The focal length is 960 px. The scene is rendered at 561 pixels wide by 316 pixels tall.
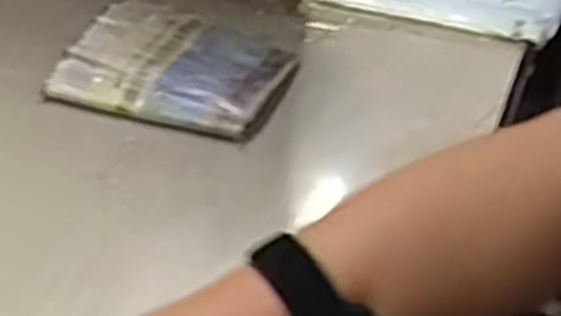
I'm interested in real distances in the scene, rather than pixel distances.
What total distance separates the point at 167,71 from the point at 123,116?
0.043 meters

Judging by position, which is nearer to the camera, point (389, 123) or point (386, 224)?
point (386, 224)

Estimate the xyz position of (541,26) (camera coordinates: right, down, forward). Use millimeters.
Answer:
(193, -97, 711)

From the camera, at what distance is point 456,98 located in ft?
2.127

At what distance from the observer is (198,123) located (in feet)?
1.992

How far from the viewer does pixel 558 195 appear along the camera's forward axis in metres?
0.355

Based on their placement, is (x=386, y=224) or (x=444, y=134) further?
(x=444, y=134)

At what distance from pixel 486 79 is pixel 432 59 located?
0.149 ft

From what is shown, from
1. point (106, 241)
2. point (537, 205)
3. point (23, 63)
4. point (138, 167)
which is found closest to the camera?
point (537, 205)

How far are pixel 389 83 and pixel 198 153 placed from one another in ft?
0.498

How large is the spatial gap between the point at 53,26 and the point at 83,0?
1.24 inches

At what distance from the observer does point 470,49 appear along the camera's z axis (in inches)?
27.46

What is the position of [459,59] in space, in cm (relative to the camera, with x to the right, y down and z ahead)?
(12.8, -7.1, 68.9)

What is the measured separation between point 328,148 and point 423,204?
0.234 m

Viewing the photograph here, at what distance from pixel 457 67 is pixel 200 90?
18.8 centimetres

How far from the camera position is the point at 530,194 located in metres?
0.357

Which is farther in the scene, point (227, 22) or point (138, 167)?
point (227, 22)

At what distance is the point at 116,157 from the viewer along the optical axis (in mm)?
598

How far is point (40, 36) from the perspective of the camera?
698 millimetres

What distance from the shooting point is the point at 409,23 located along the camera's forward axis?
28.43 inches

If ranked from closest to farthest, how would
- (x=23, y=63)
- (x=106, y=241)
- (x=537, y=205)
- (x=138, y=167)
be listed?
(x=537, y=205), (x=106, y=241), (x=138, y=167), (x=23, y=63)

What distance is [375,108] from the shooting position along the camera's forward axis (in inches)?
25.07

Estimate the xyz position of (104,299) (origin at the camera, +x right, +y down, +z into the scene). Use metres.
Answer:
(-0.090, 0.073, 0.494)
